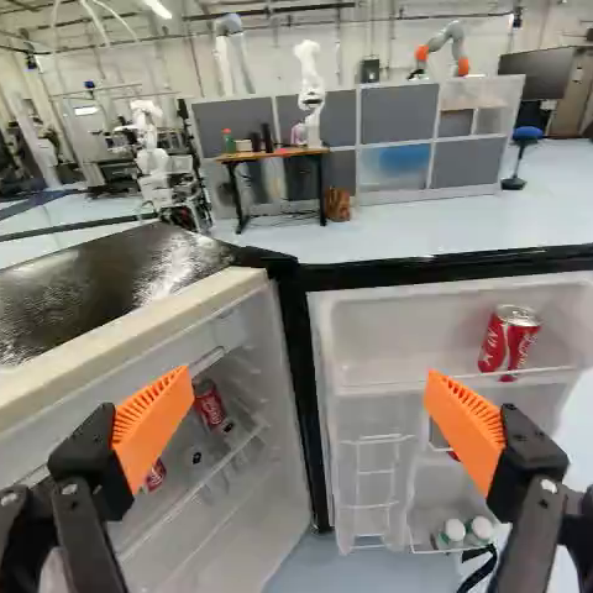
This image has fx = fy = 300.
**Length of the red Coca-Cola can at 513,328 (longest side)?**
I'd put the red Coca-Cola can at 513,328 at 9 centimeters.

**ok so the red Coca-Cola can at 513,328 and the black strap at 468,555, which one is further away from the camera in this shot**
It would be the black strap.

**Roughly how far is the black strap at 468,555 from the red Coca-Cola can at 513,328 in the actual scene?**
The distance is about 65 centimeters.

